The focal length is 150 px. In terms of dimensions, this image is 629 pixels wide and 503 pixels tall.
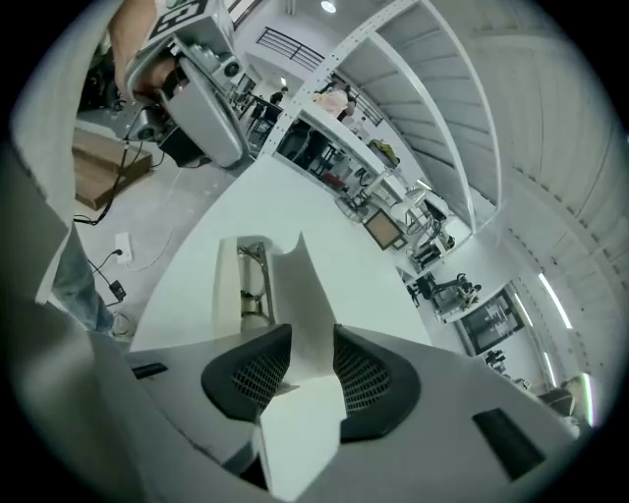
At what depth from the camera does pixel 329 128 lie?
50.9cm

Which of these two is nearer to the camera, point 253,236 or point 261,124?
point 253,236

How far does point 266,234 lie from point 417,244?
1.224m

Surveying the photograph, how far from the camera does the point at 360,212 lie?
1.995ft

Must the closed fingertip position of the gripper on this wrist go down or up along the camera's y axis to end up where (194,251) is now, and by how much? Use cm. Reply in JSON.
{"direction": "up", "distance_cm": 5.3}

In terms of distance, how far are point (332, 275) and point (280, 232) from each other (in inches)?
4.89

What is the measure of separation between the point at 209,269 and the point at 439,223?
1.415 meters

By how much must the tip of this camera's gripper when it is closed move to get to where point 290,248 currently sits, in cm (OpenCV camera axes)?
(-3.4, -5.8, 14.1)

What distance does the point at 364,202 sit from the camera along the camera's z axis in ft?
1.933

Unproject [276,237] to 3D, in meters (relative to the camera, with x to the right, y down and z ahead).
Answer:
(-0.063, -0.022, 0.241)

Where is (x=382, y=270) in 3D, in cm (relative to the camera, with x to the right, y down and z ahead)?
(21.8, 6.4, 44.8)

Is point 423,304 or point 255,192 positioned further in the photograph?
point 423,304

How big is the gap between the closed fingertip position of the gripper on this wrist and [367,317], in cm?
19.3

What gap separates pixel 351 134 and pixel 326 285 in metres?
0.637

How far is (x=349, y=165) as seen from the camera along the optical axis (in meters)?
4.310

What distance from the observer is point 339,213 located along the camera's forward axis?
55.1 centimetres

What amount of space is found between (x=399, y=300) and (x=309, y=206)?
1.246ft

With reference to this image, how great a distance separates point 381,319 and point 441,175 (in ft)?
4.524

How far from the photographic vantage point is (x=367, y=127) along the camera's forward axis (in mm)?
4307

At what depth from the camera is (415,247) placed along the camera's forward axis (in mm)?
1067

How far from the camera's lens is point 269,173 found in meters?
0.406

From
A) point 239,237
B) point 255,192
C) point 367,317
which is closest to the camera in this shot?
point 239,237

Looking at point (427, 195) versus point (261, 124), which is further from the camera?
point (261, 124)

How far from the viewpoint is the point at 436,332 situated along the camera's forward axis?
2.467m

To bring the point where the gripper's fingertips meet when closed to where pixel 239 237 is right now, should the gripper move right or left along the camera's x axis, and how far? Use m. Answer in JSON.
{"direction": "left", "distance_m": 0.094}

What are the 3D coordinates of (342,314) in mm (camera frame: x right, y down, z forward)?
(44, 101, 222)

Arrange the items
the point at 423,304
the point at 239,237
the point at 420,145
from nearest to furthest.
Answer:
the point at 239,237 → the point at 420,145 → the point at 423,304
